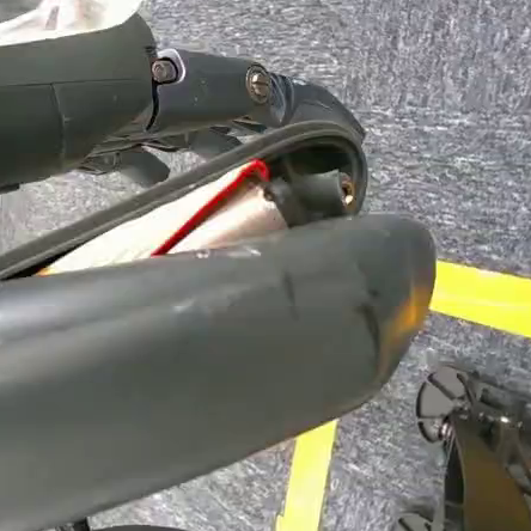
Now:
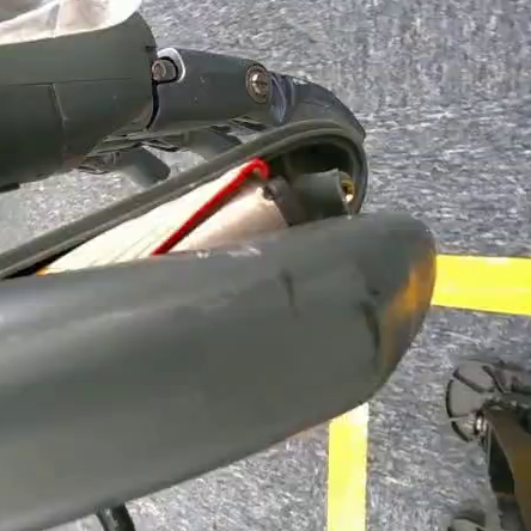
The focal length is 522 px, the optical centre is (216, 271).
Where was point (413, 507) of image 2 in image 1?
[370, 495]
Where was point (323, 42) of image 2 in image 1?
[353, 27]
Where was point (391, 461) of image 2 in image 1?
[356, 449]
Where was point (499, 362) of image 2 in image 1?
[473, 373]
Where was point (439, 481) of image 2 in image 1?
[398, 475]
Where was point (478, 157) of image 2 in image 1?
[488, 169]
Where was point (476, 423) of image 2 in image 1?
[441, 428]
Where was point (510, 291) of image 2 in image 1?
[496, 306]
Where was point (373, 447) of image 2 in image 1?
[341, 434]
